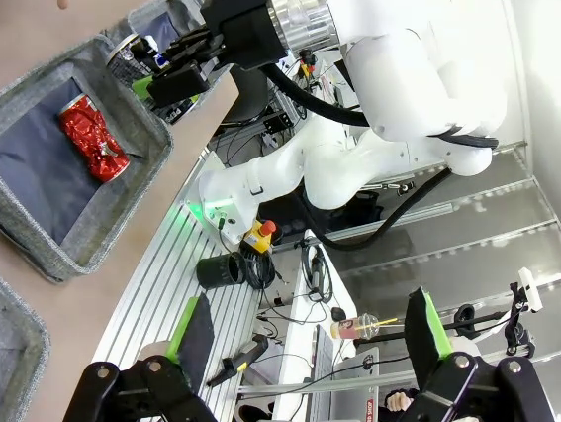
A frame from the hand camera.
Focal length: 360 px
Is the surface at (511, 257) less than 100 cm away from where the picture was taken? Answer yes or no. No
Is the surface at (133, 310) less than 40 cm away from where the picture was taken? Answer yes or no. No
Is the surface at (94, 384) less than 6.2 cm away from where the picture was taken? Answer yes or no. No
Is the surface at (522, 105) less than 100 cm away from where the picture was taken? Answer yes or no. No
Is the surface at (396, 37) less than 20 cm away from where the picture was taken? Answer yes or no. No
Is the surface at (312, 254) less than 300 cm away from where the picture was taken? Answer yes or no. Yes
